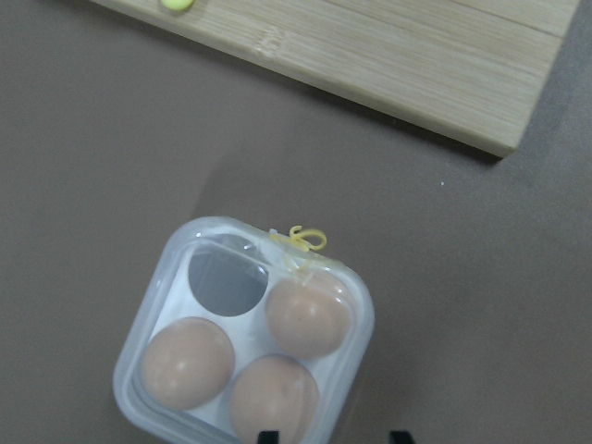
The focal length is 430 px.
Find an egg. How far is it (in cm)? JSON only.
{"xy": [188, 361], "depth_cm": 19.4}
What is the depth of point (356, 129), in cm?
24.7
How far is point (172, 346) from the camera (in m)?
0.20
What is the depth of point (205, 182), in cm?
25.8
